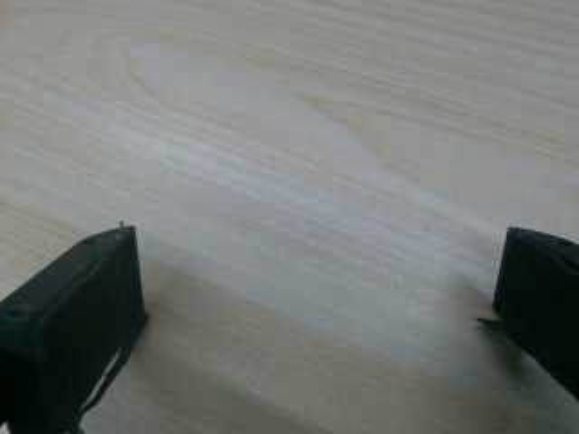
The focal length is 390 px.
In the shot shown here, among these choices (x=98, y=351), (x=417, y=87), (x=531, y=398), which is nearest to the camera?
(x=98, y=351)

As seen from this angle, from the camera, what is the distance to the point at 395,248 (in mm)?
107

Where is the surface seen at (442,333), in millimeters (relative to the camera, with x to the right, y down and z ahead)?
(37, 29, 97)

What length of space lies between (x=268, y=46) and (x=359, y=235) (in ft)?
0.268

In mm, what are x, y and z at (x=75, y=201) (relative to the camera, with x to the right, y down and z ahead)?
(-63, -4, 113)

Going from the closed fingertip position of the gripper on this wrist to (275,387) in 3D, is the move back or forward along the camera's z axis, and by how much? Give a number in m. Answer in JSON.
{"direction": "back", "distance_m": 0.022}

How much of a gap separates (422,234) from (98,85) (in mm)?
117

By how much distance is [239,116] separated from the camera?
128 millimetres

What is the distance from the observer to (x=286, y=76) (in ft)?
0.449

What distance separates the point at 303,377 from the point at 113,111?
0.336ft

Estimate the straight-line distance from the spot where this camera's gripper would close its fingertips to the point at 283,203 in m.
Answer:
0.015

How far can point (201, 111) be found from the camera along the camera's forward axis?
0.424 feet

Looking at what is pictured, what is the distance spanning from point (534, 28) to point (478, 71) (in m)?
0.035

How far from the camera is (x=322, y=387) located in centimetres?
9.0

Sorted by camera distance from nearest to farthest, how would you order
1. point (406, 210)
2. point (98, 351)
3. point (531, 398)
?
point (98, 351)
point (531, 398)
point (406, 210)

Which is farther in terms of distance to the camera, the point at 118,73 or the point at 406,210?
the point at 118,73

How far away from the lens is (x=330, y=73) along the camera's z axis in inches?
5.44

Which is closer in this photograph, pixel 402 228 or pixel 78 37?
pixel 402 228

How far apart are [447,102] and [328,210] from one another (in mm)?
59

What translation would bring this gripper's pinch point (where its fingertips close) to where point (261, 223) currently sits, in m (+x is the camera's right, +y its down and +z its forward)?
(-0.014, -0.007, -0.002)

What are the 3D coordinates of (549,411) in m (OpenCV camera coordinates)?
(0.058, 0.044, 0.089)

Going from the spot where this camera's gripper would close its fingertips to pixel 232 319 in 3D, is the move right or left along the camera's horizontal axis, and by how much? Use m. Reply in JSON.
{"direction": "left", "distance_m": 0.021}

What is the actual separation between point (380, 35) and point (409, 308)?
0.103 meters

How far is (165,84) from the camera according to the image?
0.135 metres

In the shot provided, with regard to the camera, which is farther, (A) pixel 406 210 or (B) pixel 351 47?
(B) pixel 351 47

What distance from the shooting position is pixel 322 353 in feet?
0.308

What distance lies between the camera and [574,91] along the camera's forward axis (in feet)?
0.443
